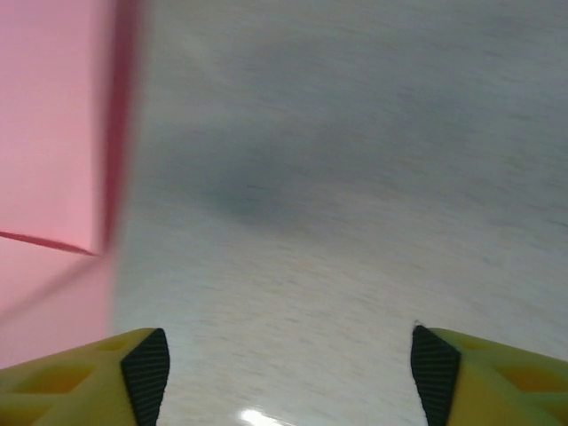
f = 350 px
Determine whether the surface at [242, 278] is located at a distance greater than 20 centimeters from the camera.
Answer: Yep
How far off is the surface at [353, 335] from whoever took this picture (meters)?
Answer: Approximately 0.308 meters
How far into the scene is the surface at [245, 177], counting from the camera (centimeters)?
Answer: Approximately 43.2 centimeters
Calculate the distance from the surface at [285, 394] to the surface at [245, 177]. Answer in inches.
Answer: Approximately 9.7 inches
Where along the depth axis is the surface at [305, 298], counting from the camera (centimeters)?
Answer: Approximately 34.2 centimeters
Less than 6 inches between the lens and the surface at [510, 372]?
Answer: Yep
